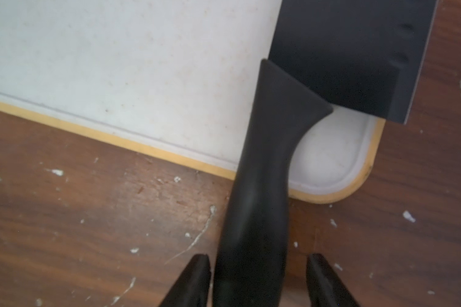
in the photo, which way should the gripper shift sideways to get out of the way of the broad blade?
Left.
quick one: does the broad blade move right or left to get to the cutting board located at x=118, y=51?
Left.
